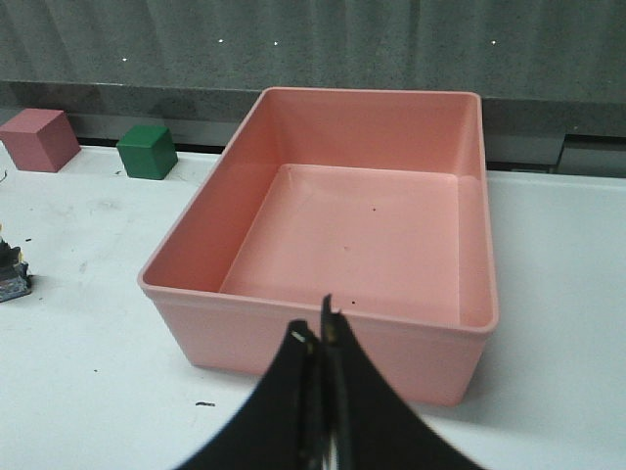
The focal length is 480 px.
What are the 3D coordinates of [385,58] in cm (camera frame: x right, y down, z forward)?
(9.9, -21.5, 63.1)

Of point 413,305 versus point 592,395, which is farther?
point 413,305

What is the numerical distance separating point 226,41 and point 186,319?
50.0cm

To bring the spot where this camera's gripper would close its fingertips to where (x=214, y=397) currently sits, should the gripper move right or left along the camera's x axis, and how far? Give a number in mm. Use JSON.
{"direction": "left", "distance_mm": 77}

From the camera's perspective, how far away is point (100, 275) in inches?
19.24

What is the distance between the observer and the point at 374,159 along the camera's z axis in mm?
585

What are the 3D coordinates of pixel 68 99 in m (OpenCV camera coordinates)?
(-0.322, -0.166, 0.649)

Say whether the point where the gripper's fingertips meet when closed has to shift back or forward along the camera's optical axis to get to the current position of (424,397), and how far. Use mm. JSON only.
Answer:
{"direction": "forward", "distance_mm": 232}

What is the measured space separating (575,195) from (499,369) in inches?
10.15

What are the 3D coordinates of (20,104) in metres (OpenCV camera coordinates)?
(-0.404, -0.166, 0.677)

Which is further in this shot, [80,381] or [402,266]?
[402,266]

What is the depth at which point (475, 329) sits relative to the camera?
28.3cm

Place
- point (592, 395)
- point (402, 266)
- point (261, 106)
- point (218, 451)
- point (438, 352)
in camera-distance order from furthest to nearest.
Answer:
point (261, 106) > point (402, 266) > point (592, 395) > point (438, 352) > point (218, 451)

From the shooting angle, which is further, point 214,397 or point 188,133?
point 188,133

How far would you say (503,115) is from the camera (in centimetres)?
53.2

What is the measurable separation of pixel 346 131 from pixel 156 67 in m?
0.284

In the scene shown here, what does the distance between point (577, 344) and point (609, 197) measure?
0.216 metres

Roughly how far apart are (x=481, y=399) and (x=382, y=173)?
0.981ft

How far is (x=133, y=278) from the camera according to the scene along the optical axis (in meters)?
0.483

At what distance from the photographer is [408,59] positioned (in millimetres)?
623

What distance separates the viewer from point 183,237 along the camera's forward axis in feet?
1.269

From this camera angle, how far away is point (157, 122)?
0.644 m

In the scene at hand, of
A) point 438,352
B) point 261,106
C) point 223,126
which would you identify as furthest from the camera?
point 223,126

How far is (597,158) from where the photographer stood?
0.551 metres

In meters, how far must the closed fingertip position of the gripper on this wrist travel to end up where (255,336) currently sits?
0.234

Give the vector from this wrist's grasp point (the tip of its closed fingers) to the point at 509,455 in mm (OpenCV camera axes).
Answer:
(131, 124, 211)

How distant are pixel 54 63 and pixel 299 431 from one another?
0.763 metres
